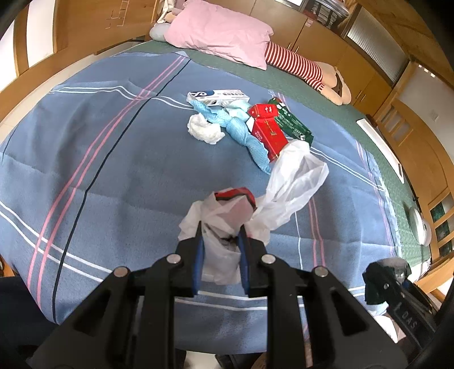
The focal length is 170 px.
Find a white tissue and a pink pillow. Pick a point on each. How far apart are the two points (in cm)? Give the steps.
White tissue: pixel (201, 130), depth: about 25.6 cm
Pink pillow: pixel (240, 40), depth: about 59.6 cm
Offset in the image plane: about 58.5 cm
Depth offset = 59.6 - 25.6 = 34.0 cm
Distance = sqrt(offset in the image plane^2 + depth offset^2) = sqrt(58.5^2 + 34.0^2) = 67.7 cm
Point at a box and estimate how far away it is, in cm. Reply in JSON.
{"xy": [213, 98], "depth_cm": 31.6}
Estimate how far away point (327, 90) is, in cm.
77.6
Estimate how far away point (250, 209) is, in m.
0.109
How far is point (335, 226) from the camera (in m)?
0.252
